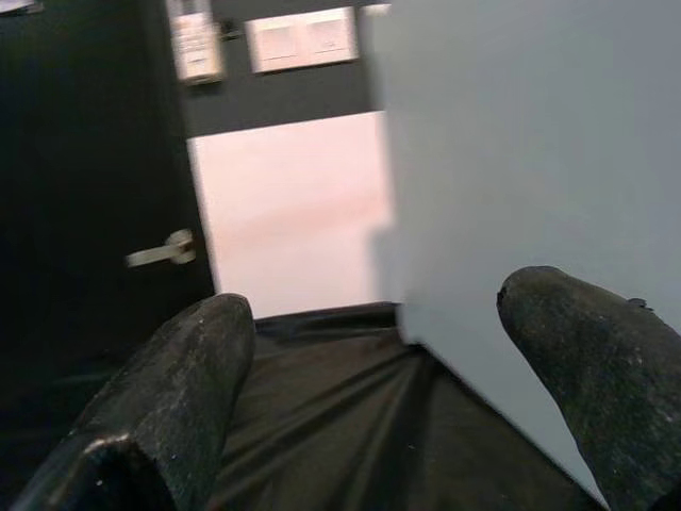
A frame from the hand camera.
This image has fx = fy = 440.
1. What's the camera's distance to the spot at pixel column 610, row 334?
approx. 6.8 cm
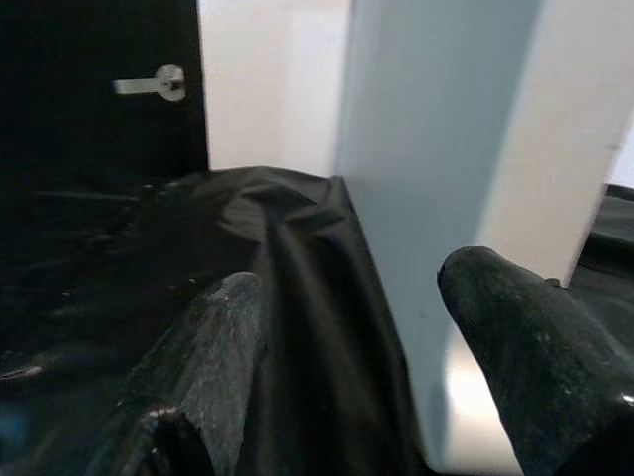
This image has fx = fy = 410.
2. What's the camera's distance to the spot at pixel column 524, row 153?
approx. 14.2 cm
